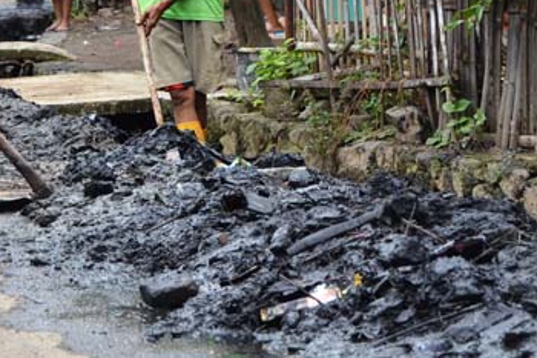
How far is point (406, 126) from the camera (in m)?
7.320
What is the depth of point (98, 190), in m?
6.668
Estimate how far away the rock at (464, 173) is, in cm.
655.5
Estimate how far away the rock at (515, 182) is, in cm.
619.1
